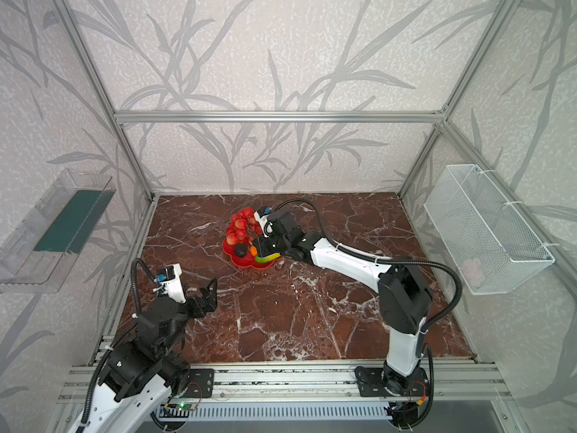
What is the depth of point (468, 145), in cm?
86.8
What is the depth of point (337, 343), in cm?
82.7
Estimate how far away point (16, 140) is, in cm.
60.8
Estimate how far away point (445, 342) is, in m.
0.83
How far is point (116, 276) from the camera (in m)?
1.01
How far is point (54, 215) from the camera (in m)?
0.72
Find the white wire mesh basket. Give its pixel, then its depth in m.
(480, 244), 0.813 m
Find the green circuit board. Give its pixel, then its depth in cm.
(182, 405), 72.0 cm
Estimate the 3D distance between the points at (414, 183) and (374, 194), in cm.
17.3
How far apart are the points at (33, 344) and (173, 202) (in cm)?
69.0
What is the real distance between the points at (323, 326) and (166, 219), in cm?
75.9
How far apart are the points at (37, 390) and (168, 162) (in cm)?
83.4
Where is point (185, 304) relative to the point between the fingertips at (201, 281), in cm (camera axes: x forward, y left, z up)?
-10.4, 1.3, -2.7
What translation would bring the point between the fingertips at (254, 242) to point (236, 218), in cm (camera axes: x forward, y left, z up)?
5.0, 6.5, 8.2
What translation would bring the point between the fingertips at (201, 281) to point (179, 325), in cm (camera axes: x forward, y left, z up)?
-13.9, 1.5, -6.2
